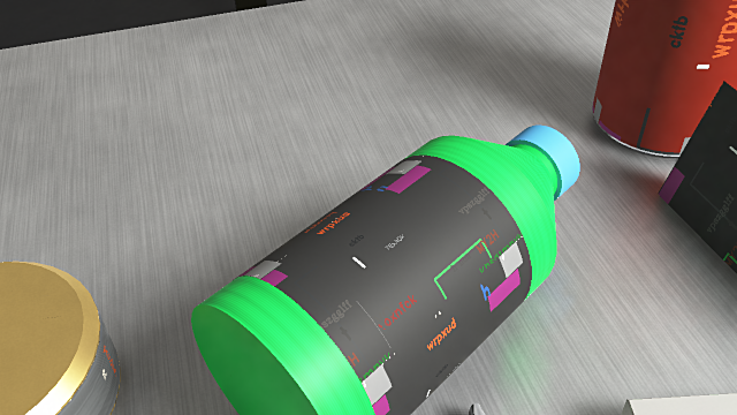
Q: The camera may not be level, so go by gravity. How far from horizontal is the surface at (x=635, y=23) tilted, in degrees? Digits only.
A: 90
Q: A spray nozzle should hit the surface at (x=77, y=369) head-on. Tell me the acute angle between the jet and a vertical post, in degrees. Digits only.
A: 45
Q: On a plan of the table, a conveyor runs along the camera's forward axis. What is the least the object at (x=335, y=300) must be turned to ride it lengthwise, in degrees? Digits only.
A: 45
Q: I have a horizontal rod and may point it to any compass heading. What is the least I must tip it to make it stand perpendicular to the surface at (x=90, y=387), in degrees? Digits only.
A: 0
